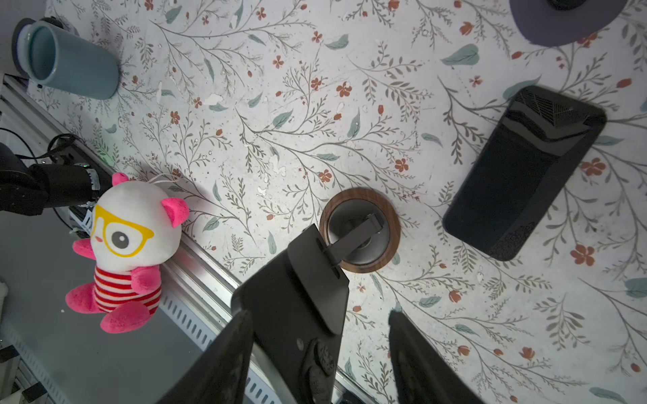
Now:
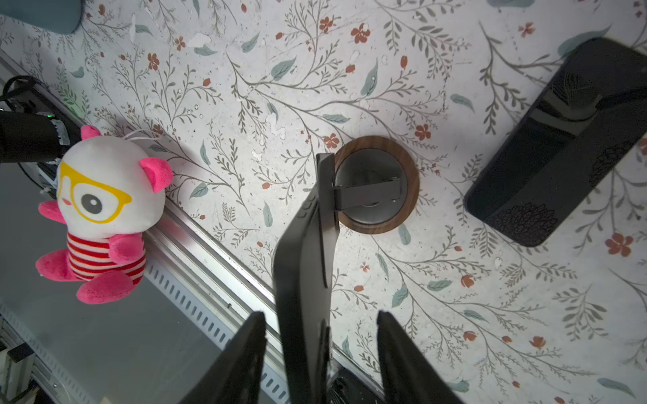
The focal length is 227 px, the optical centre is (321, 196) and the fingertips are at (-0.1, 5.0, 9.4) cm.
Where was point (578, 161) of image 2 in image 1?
[533, 184]
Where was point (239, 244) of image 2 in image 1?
[246, 271]
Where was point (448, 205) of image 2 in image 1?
[430, 227]
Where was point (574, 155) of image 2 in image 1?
[529, 179]
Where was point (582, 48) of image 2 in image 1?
[520, 93]
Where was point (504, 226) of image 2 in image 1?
[481, 243]
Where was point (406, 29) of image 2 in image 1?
[380, 85]
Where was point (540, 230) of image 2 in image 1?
[513, 246]
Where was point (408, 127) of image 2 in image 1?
[389, 161]
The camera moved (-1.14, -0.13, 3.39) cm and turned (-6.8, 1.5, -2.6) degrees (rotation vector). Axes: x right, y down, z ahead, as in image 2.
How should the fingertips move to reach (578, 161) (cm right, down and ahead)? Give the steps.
In image 1: (533, 184)
Lens distortion: small
With the camera's turn undone = (533, 184) rotated by (6.8, -1.5, 2.6) degrees = (525, 167)
Disparity in x = 525 - 578 = -53 px
Pixels from centre = 525 - 321 = 204 px
Depth = (focal length × move right - pixels from centre × move ahead) / disparity = (227 × (-1.14) - 204 × 3.39) / (-53) = (-258.78 - 691.56) / (-53) = -950.34 / (-53) = 17.9 cm
Right of the camera ≈ 20.4 cm
Down from the camera ≈ -2.6 cm
Offset = (right, down, depth) - fingertips = (20.4, -2.6, 17.9) - (-0.1, 5.0, 9.4) = (20.5, -7.6, 8.5) cm
Between the fingers? no
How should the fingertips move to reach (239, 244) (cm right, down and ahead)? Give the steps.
In image 1: (246, 271)
Lens distortion: small
With the camera's turn undone = (246, 271) rotated by (6.8, -1.5, 2.6) degrees = (239, 239)
Disparity in y = 239 - 244 = -5 px, too small to triangulate
Estimated depth ≈ 28.9 cm
Right of the camera ≈ -10.5 cm
Down from the camera ≈ 5.8 cm
Offset = (right, down, depth) - fingertips = (-10.5, 5.8, 28.9) - (-0.1, 5.0, 9.4) = (-10.4, 0.8, 19.5) cm
Between the fingers? no
